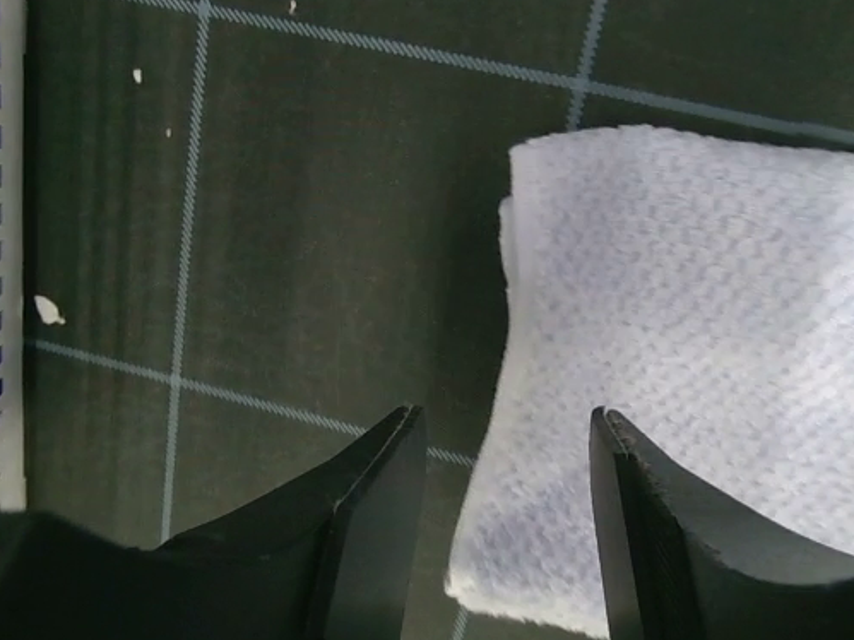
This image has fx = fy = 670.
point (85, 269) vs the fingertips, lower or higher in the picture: higher
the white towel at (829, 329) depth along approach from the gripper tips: 0.024 m
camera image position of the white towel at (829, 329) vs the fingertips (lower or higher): higher
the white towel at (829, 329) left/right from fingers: 0.076 m right
